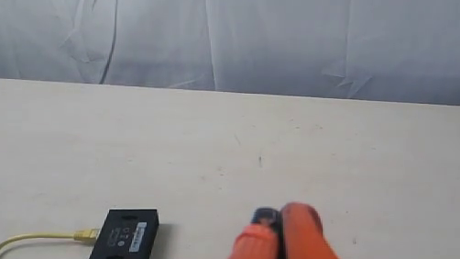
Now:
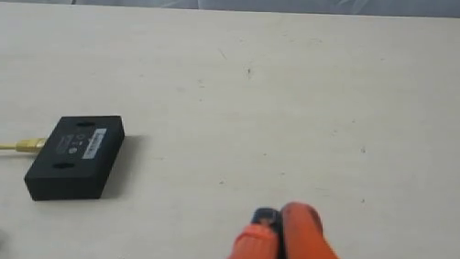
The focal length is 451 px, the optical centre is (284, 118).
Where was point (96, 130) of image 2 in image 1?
[138, 224]
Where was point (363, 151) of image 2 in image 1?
[355, 242]
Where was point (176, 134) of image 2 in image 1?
[201, 223]
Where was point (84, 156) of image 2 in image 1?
[130, 249]
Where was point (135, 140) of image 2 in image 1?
[167, 229]
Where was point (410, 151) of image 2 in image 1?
[394, 243]
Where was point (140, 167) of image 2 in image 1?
[173, 255]
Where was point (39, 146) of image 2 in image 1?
[93, 237]
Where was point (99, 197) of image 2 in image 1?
out of view
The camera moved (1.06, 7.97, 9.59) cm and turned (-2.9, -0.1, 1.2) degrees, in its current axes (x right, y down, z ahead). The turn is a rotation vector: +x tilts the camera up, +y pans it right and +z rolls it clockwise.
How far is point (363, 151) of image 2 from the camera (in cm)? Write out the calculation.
Match in image 1: (355, 242)
Lens distortion: small
With the camera's turn undone = (355, 242) rotated by (2.9, 0.1, -1.2) degrees = (357, 216)
Parallax in y = 216 - 151 = 65 px
Pixels from centre = 216 - 118 = 98 px
Depth = (focal length × move down - pixels from centre × move ahead) / parallax = (451 × 7.97 - 98 × 9.59) / 65 = (3594.47 - 939.82) / 65 = 2654.65 / 65 = 40.8 cm
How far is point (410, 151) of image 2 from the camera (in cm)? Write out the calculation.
Match in image 1: (394, 243)
Lens distortion: small
With the camera's turn undone = (394, 243) rotated by (2.9, 0.1, -1.2) degrees = (396, 216)
Parallax in y = 216 - 151 = 65 px
Pixels from centre = 216 - 118 = 98 px
Depth = (focal length × move down - pixels from centre × move ahead) / parallax = (451 × 7.97 - 98 × 9.59) / 65 = (3594.47 - 939.82) / 65 = 2654.65 / 65 = 40.8 cm
